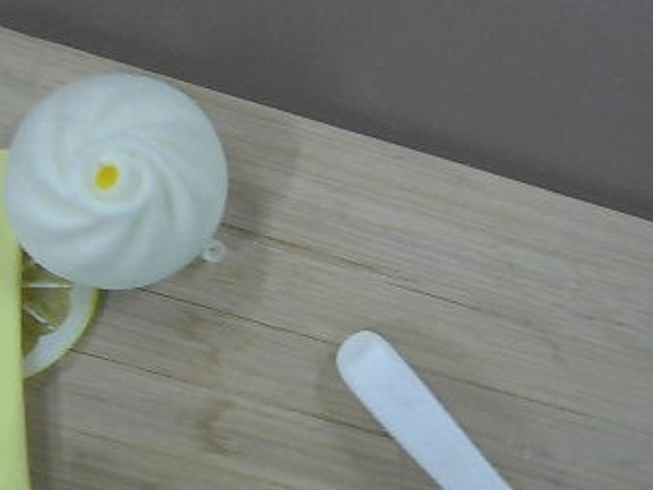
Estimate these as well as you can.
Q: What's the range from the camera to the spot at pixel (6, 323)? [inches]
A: The camera is 10.5 in from the spot at pixel (6, 323).
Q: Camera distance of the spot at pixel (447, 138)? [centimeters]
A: It's about 29.2 cm away.
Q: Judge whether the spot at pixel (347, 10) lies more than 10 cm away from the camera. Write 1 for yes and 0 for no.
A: 1
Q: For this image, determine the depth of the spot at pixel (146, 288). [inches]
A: About 10.9 in.
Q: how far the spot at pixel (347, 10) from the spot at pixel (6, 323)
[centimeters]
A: roughly 13.8 cm
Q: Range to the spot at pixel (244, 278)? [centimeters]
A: I'd say 27.7 cm.
